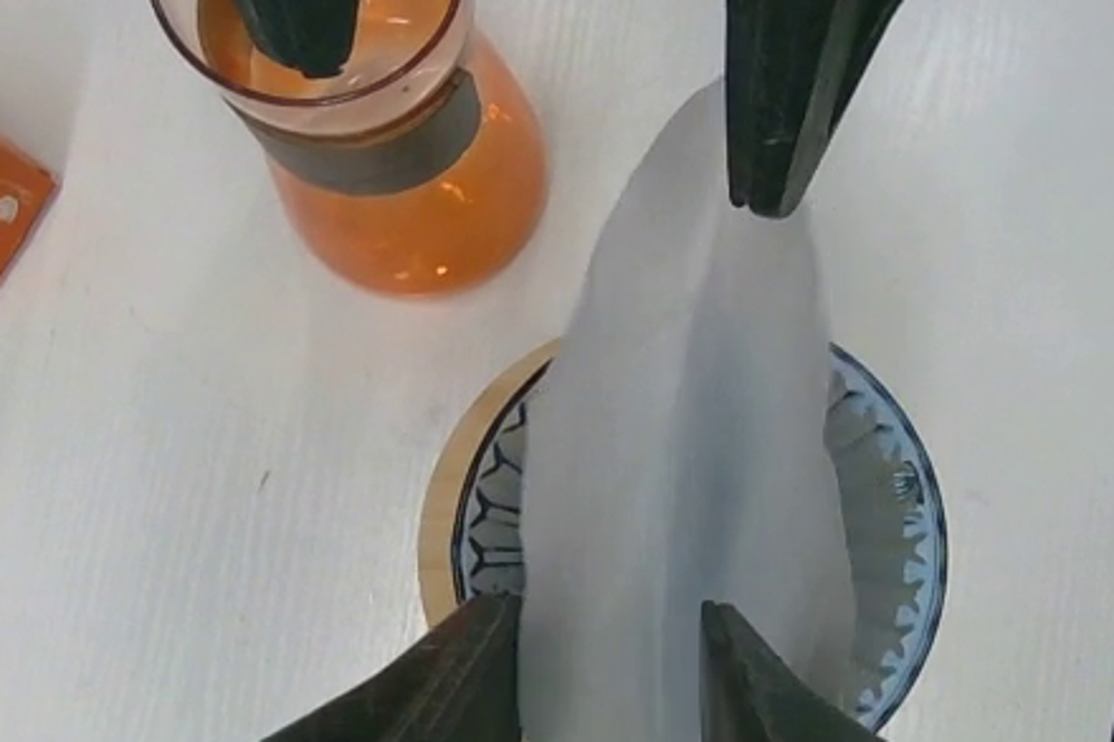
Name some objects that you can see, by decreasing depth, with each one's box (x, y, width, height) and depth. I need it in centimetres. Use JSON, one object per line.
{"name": "round wooden coaster", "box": [418, 339, 142, 289], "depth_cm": 24.2}
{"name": "blue patterned bowl", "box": [451, 347, 496, 385], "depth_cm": 20.0}

